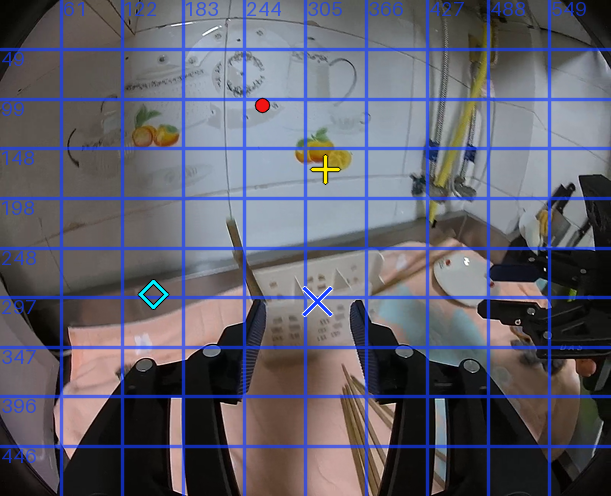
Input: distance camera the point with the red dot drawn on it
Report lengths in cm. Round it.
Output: 27 cm
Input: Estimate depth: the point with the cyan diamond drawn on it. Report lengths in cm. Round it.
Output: 30 cm
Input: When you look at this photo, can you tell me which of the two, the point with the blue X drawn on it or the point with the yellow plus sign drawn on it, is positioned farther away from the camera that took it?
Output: the point with the yellow plus sign drawn on it
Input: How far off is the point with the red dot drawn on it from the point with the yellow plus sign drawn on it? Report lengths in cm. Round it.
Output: 14 cm
